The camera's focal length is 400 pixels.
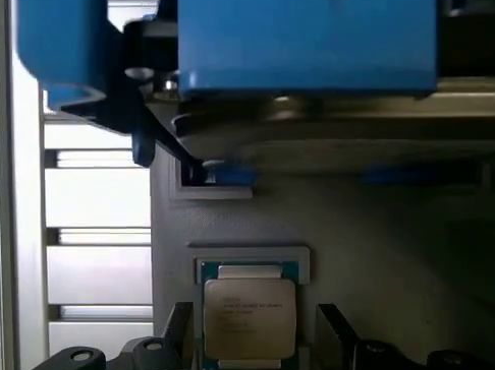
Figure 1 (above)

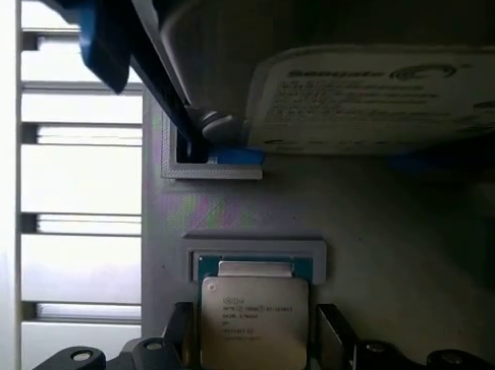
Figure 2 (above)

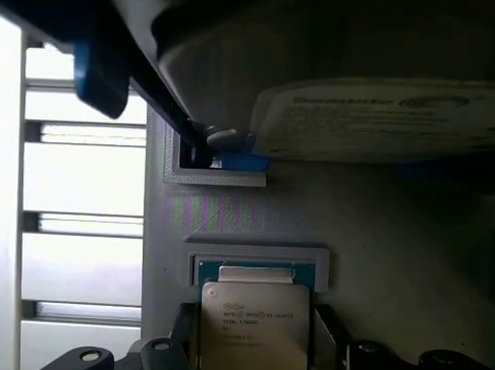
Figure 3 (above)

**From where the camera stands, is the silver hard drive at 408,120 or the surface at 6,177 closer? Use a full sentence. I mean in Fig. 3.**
When the silver hard drive at 408,120 and the surface at 6,177 are compared by distance to the camera, the closer is the silver hard drive at 408,120.

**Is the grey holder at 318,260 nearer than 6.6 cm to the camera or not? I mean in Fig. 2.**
no

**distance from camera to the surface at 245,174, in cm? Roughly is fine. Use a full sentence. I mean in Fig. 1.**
The surface at 245,174 has a depth from the camera of 18 cm.

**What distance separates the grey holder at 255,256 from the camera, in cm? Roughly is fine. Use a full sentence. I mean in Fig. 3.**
Looking through the camera, the grey holder at 255,256 is about 15 cm away.

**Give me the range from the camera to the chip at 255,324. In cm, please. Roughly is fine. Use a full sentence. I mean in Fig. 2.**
The chip at 255,324 has a depth from the camera of 15 cm.

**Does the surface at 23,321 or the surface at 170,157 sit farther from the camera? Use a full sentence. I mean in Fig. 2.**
Between the surface at 23,321 and the surface at 170,157, the one lying at greater depth is the surface at 23,321.

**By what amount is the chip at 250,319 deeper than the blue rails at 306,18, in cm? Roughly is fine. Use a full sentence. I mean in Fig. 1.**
Compared with the blue rails at 306,18, the chip at 250,319 is farther from the lens by 14 cm.

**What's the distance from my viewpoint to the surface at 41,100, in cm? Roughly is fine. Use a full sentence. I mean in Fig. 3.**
The depth of the surface at 41,100 is 17 cm.

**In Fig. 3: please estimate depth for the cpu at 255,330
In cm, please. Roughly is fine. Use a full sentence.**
The cpu at 255,330 sits 15 cm from the camera.

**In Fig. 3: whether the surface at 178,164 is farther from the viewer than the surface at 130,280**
no

